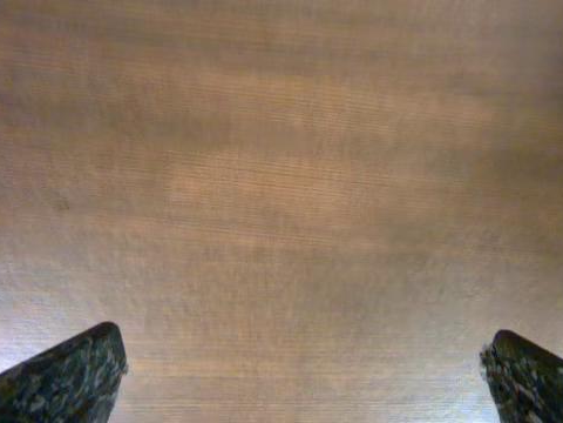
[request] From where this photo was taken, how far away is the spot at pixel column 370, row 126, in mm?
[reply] roughly 224 mm
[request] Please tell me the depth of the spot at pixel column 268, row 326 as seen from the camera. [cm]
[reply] roughly 21 cm
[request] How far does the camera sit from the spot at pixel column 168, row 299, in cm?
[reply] roughly 21 cm
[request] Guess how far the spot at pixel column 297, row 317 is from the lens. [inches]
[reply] roughly 8 in
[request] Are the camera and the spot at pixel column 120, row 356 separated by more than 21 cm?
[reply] nope
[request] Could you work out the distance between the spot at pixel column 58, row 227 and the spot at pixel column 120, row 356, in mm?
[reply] roughly 142 mm
